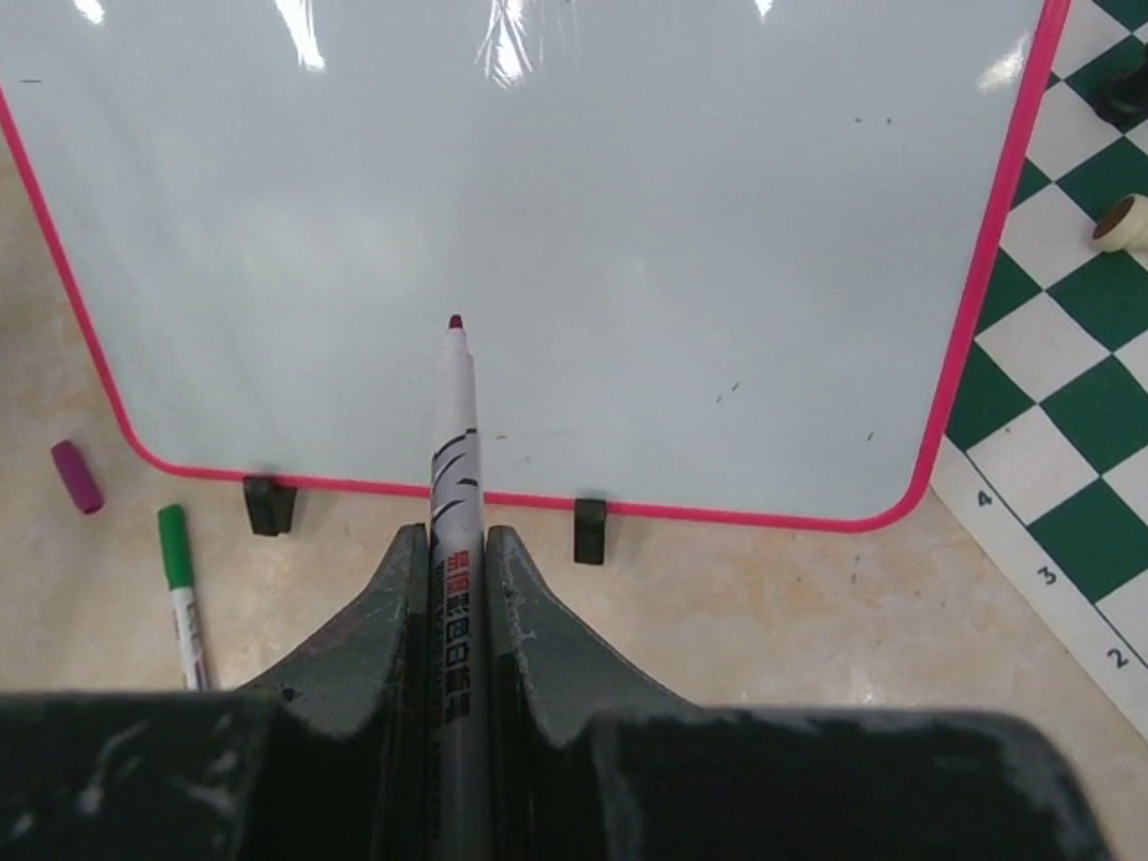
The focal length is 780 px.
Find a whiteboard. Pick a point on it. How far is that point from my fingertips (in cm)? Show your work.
Where the fingertips would meet: at (466, 543), depth ≈ 14.9 cm
Whiteboard: at (673, 183), depth ≈ 25.1 cm
Ahead = object depth - fingertip depth = 25.1 - 14.9 = 10.2 cm
Right of the fingertips ≈ 6.5 cm
Down from the fingertips ≈ -10.2 cm
Straight-line distance = √(ahead² + right² + down²) = √(10.2² + 6.5² + (-10.2)²) = 15.8 cm
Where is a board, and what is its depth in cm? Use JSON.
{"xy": [1091, 467], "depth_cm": 31.4}
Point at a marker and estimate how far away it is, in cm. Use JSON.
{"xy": [171, 515], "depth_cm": 38.6}
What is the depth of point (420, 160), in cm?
26.5
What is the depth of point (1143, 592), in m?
0.300
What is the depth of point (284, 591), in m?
0.374
